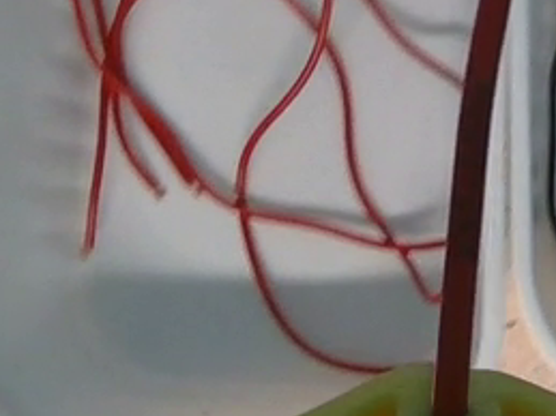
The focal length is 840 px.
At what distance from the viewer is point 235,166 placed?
316 millimetres

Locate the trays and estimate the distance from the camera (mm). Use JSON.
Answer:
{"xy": [181, 414], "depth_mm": 299}

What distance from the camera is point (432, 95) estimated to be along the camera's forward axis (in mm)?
296

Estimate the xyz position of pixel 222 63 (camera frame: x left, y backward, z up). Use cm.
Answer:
(2.0, -31.8, 5.4)

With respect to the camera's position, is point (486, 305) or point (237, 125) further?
point (237, 125)

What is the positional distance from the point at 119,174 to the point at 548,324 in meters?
0.170

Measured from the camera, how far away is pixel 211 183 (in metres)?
0.318

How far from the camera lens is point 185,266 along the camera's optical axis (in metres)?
0.320

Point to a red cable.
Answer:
[484,97]

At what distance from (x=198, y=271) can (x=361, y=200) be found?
6.5cm

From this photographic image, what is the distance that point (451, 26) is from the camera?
0.293m

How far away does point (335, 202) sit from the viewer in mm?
306

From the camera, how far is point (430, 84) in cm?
29.6

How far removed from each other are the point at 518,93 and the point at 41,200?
0.164m

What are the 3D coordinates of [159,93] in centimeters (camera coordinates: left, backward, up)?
(4.3, -32.4, 4.3)

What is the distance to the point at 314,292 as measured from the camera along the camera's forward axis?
308mm

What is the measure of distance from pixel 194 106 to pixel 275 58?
0.035 m

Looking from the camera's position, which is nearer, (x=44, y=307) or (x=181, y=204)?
(x=44, y=307)
